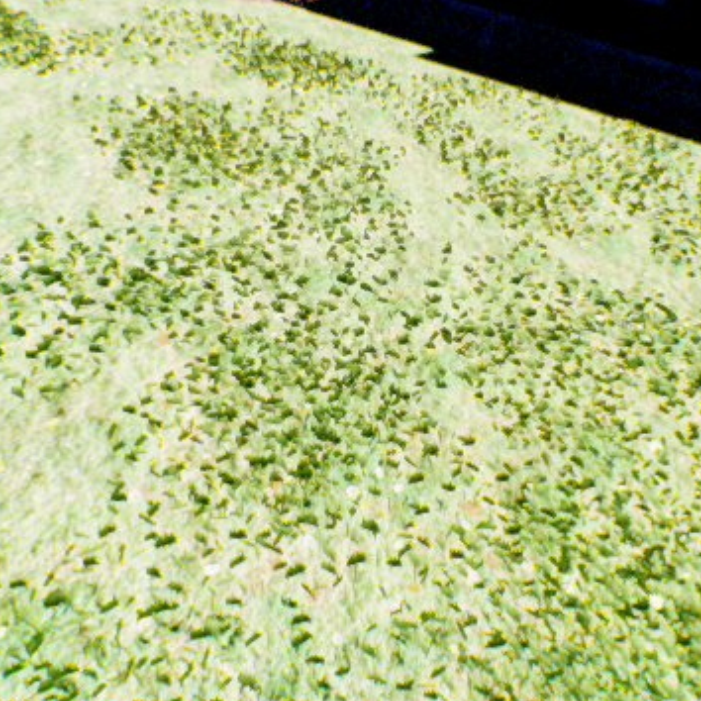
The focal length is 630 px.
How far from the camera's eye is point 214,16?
11.8 meters

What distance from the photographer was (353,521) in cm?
422

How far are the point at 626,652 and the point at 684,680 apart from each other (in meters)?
0.33

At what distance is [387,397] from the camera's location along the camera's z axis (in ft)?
16.4

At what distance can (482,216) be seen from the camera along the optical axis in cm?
756

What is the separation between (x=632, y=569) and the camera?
426 cm

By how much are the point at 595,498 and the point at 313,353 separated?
242 cm

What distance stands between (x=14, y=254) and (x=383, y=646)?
439 centimetres

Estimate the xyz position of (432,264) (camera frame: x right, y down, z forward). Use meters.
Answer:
(0.89, -0.94, 6.68)

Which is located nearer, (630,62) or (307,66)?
(307,66)

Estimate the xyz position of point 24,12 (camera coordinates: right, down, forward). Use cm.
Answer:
(-524, -547, 988)

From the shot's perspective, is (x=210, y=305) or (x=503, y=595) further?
(x=210, y=305)

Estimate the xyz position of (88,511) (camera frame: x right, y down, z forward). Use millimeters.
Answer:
(-1553, 935, 3966)

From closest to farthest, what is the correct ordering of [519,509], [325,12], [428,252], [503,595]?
[503,595] → [519,509] → [428,252] → [325,12]

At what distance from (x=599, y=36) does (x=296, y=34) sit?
5983 millimetres

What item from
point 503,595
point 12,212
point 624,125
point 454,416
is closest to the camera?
point 503,595

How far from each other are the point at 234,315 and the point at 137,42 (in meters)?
7.02

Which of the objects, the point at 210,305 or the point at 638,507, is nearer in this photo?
the point at 638,507

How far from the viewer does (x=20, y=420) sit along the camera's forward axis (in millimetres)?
4346

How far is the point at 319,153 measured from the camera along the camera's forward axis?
8.19 m

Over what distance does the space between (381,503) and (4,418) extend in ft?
8.35

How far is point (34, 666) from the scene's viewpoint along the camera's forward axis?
3.31 meters

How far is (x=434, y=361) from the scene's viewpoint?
5521 millimetres
